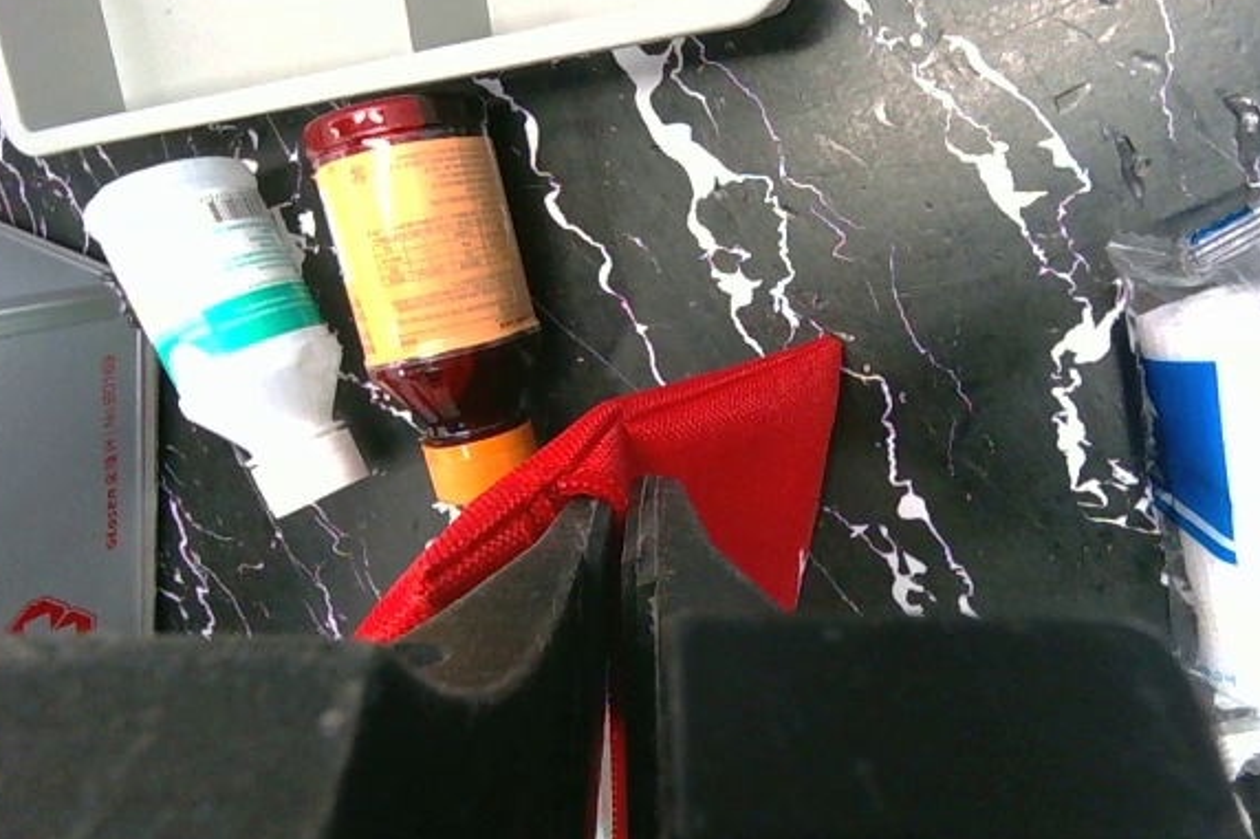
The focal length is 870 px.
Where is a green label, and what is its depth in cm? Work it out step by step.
Pixel: (258, 316)
Endpoints: (227, 299), (243, 350)
Span in pixels = sqrt((243 - 227)^2 + (350 - 299)^2) = 53 px
True span: about 1.4 cm
Distance from the camera = focal length * true span / span in pixels = 870 * 1.4 / 53 = 23.0 cm
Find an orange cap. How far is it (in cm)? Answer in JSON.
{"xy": [463, 470], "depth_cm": 21.8}
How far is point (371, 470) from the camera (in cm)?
27.6
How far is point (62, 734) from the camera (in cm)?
3.1
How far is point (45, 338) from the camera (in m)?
0.256
